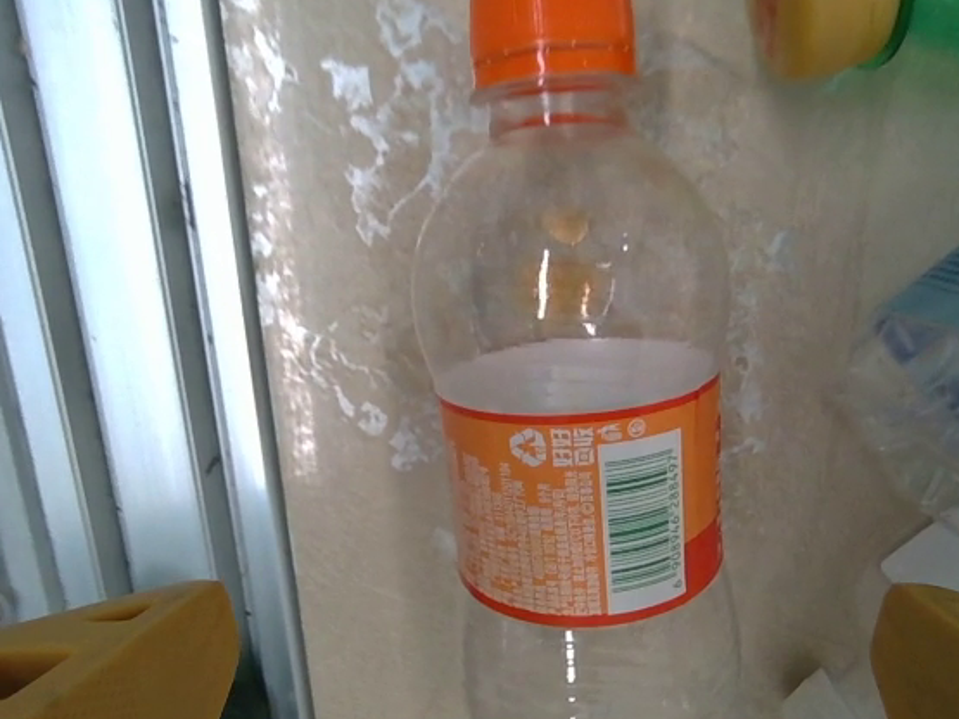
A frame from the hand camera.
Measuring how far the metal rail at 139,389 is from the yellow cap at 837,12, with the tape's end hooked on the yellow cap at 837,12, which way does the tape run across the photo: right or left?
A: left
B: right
A
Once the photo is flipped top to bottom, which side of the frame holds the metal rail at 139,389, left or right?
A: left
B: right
A
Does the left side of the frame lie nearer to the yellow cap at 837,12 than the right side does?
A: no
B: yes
A
